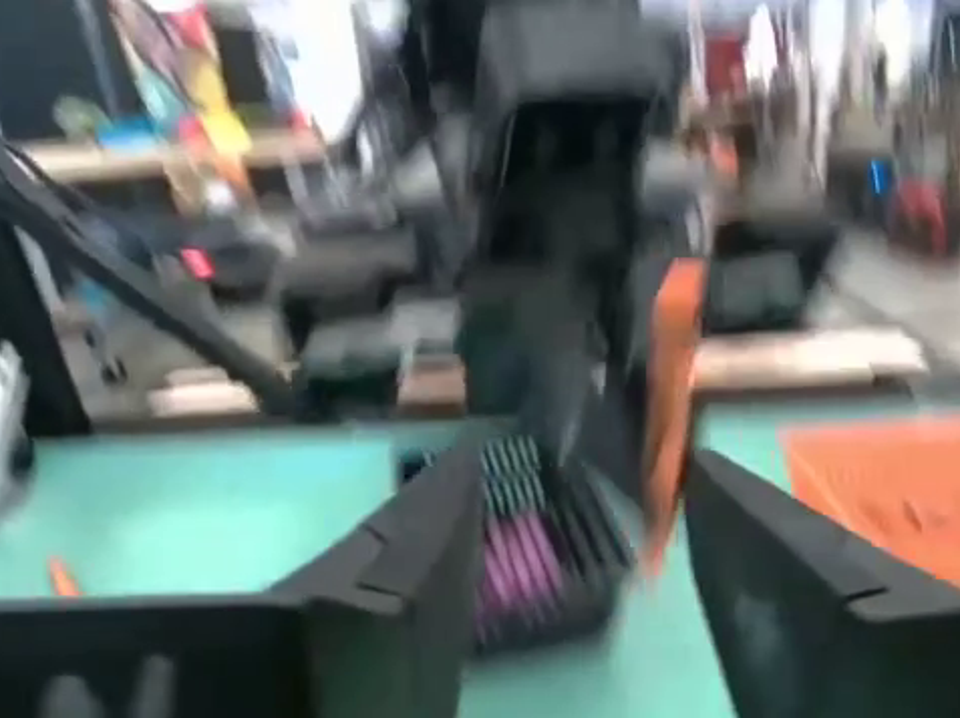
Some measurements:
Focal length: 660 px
Projected onto the approach axis, the distance from the fingertips to the black tray at column 560, row 560 comes to 21.8 cm.
Relative to where the jaws point in the wrist view, the black tray at column 560, row 560 is 18.2 cm down.
